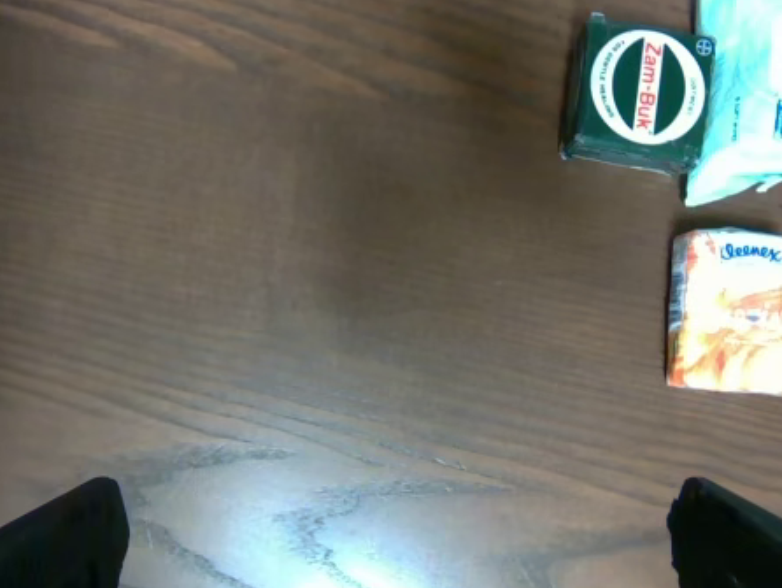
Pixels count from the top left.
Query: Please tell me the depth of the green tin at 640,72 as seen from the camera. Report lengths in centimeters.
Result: 26.5
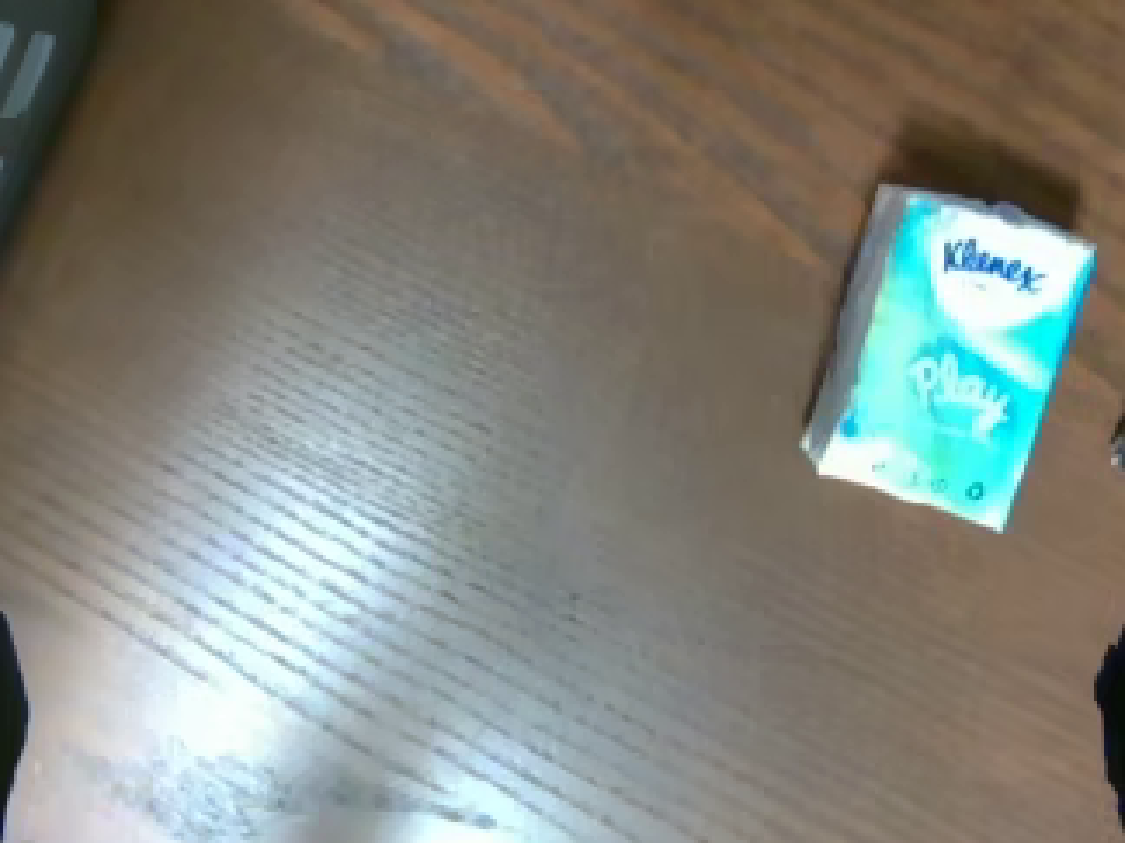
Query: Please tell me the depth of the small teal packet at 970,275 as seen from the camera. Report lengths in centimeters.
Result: 27.4
